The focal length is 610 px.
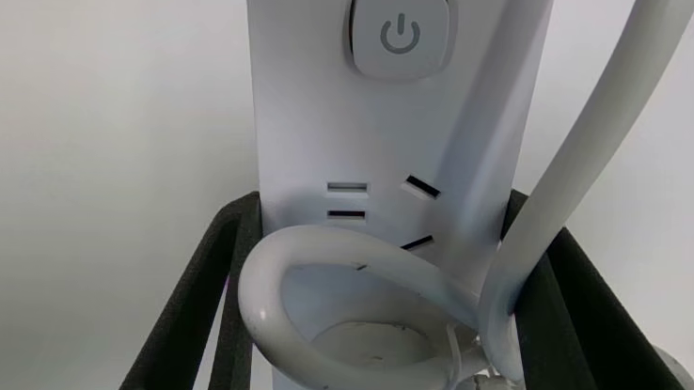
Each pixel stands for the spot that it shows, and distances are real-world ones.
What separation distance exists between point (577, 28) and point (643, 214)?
100 millimetres

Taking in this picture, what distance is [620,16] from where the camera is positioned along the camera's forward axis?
0.32m

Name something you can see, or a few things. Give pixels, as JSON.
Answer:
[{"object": "coiled cord", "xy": [321, 314]}, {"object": "strip", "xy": [377, 116]}]

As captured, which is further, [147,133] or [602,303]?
[147,133]

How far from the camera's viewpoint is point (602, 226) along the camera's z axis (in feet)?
1.02

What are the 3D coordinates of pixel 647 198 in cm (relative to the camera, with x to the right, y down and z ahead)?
(15.4, 0.2, 32.0)

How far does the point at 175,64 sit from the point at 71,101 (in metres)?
0.04

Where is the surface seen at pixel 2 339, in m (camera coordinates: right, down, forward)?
(-0.122, 0.051, 0.207)

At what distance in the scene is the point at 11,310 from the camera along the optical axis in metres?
0.21

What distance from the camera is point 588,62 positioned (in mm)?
308

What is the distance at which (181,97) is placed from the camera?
0.23 m

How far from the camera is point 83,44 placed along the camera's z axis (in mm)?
222

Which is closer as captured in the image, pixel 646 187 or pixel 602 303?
pixel 602 303

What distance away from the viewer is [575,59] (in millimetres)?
306

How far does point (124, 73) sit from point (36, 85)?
31mm

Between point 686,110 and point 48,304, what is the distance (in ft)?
1.03

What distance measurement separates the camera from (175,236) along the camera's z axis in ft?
0.76

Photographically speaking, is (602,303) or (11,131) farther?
(11,131)
